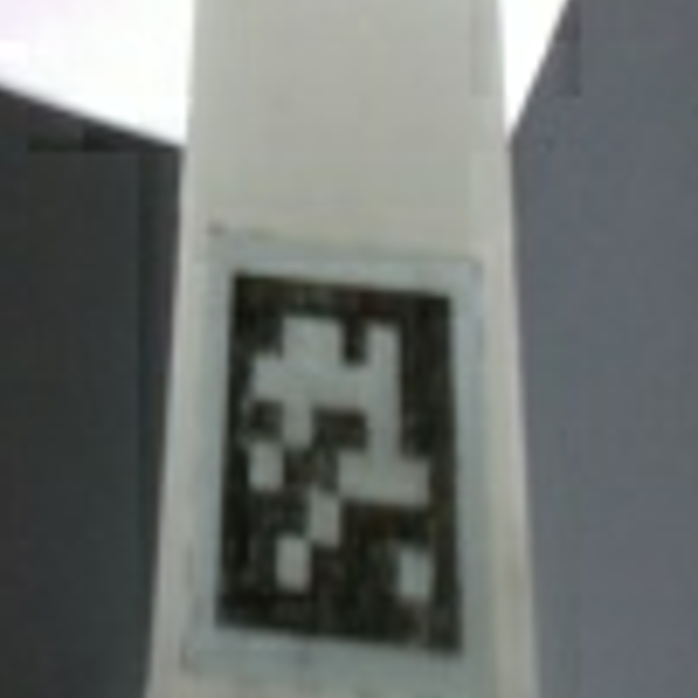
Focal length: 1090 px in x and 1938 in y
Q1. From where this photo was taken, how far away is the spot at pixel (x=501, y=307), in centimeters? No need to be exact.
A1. Close to 9 cm.

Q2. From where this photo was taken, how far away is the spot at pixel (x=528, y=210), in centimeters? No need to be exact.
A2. Close to 23 cm.

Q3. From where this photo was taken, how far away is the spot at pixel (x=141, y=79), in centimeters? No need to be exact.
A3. Close to 17 cm.

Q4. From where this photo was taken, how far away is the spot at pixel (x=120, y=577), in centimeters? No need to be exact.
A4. Close to 28 cm.

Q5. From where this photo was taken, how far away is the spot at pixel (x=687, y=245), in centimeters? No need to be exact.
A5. Close to 24 cm.

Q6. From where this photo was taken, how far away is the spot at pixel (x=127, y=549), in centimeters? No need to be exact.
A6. Close to 28 cm.

